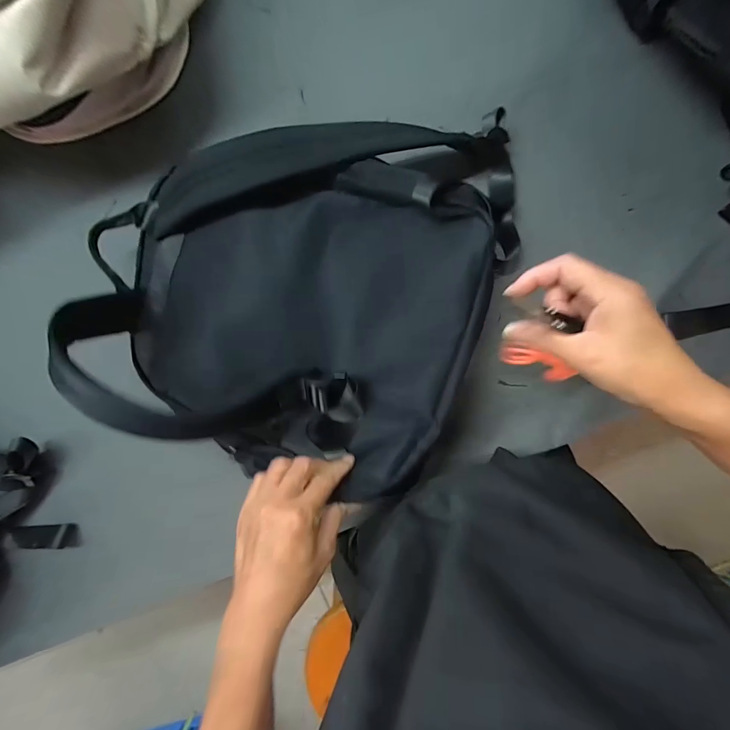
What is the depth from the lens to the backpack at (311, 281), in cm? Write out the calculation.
Opposite edges: (50, 319), (486, 316)
Real size across the view: about 39.5 cm
Size in the image = sqrt((486 - 50)^2 + (319 - 316)^2) = 436 px
Focal length: about 350 px
Distance from the camera = focal length * real size / size in the image = 350 * 39.5 / 436 = 31.7 cm
